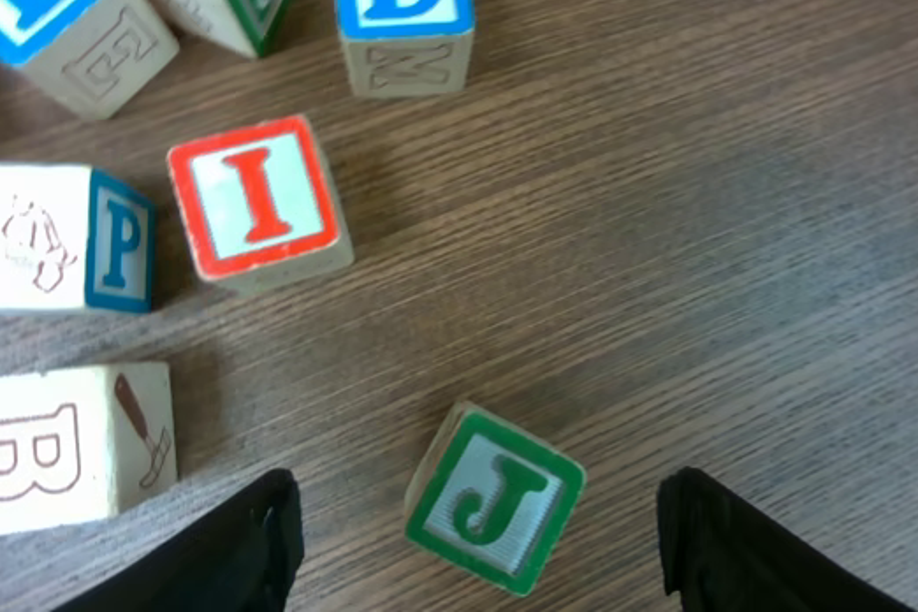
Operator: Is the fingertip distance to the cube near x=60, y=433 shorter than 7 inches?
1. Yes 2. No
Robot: 1
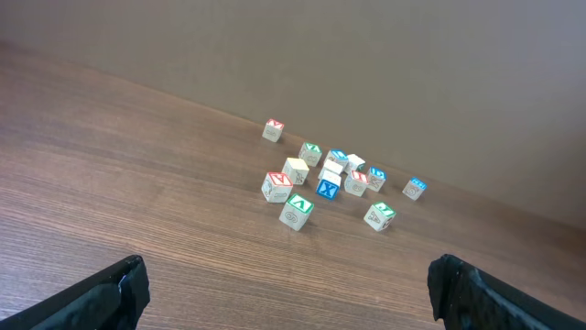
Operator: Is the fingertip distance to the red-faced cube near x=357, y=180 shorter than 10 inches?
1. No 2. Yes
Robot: 1
